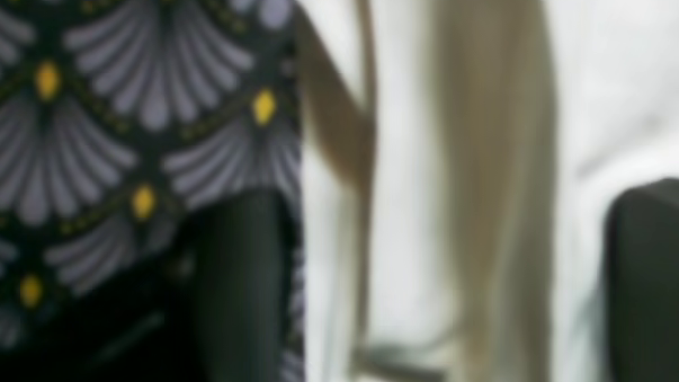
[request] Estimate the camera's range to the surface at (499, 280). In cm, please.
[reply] The surface at (499, 280) lies at roughly 9.3 cm from the camera.
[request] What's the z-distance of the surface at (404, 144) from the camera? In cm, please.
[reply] The estimated depth of the surface at (404, 144) from the camera is 9.7 cm.
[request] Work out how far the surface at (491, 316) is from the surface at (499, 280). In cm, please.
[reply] Measured in 3D, the distance from the surface at (491, 316) to the surface at (499, 280) is 0.6 cm.
